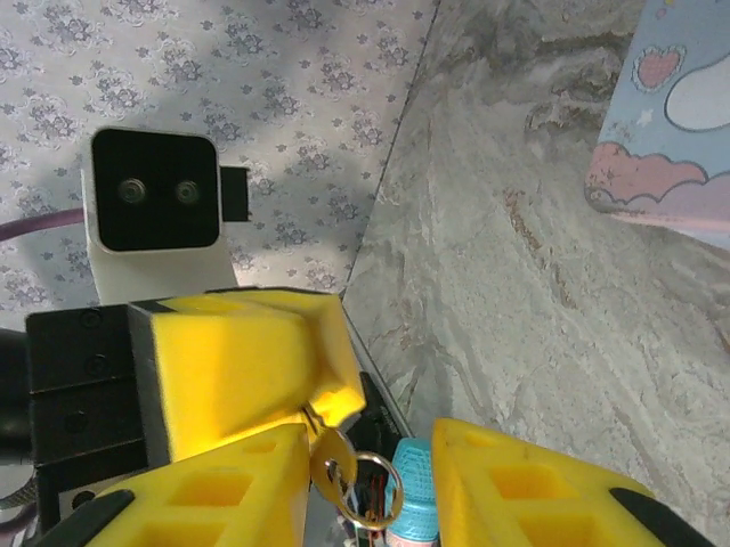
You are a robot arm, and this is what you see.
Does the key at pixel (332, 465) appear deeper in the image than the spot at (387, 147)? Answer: no
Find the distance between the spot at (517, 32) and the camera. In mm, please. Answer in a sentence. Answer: Relative to the camera, the spot at (517, 32) sits at a depth of 378 millimeters.
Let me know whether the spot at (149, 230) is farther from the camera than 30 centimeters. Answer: no
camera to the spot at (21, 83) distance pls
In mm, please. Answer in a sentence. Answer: The depth of the spot at (21, 83) is 518 millimeters.
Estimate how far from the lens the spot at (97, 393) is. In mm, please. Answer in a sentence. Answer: The distance from the camera to the spot at (97, 393) is 125 millimeters.
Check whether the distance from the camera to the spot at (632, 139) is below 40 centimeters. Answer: yes
